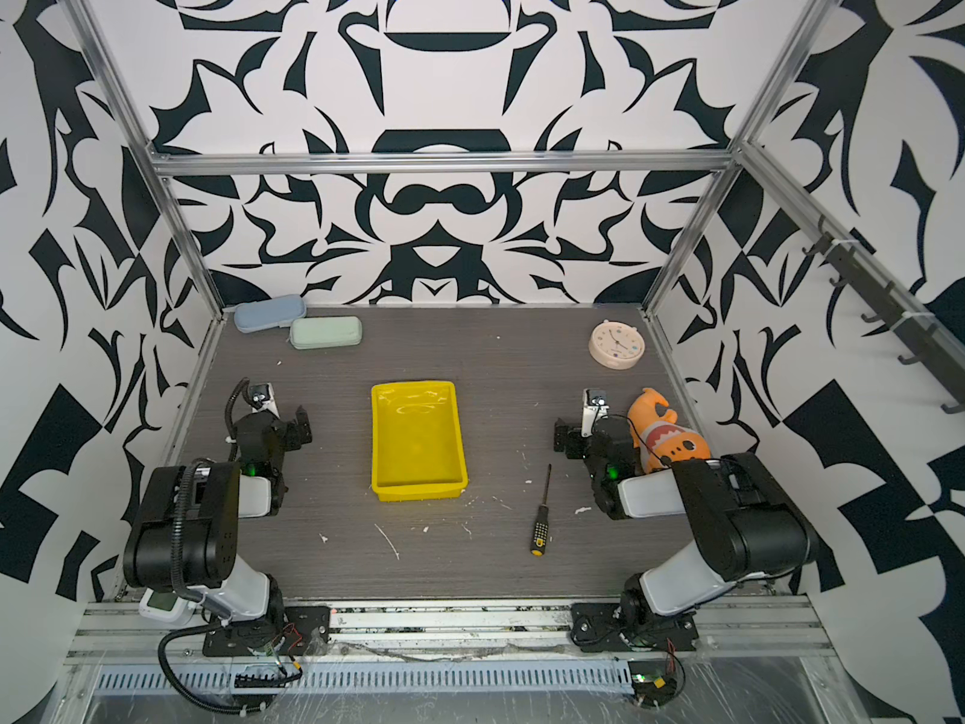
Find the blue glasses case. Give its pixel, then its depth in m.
(248, 317), 1.181 m
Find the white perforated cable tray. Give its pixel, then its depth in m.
(476, 675), 0.718 m
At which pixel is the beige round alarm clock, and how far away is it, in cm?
(615, 345), 112.2 cm
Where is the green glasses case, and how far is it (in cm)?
(332, 330), 114.5 cm
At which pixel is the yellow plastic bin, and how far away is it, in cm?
(418, 453), 97.2 cm
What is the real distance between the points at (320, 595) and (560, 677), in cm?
40.9
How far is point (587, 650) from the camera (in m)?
0.732
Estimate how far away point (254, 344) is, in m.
1.188
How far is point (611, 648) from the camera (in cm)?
73.3
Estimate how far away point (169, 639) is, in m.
0.651
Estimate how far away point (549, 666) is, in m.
0.728
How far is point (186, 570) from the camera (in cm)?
45.3
